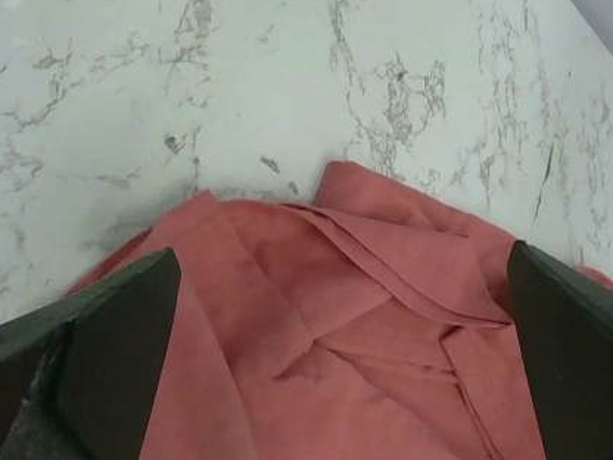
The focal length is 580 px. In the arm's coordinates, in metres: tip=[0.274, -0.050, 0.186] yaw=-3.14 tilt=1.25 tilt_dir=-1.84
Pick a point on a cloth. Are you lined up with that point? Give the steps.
Cloth: at (344, 403)
Where the gripper would land if it went straight down: (118, 309)
Error right in the picture ≈ 0.128 m
Error up in the picture ≈ -0.048 m
Picture right, in the arm's axes = (cos(yaw), sin(yaw)) = (cos(-3.14), sin(-3.14)) = (-1.000, -0.002)
Picture up, in the arm's axes = (-sin(yaw), cos(yaw)) = (0.002, -1.000)
Move = error right × picture right + error up × picture up = 0.128 × (-1.000, -0.002) + (-0.048) × (0.002, -1.000) = (-0.128, 0.048) m
Goal = tip + move = (0.274, -0.050) + (-0.128, 0.048) = (0.146, -0.002) m
Length of the move = √((-0.128)² + 0.048²) = 0.137 m
Lined up (within 0.02 m)? 0.137 ≥ 0.02, so no
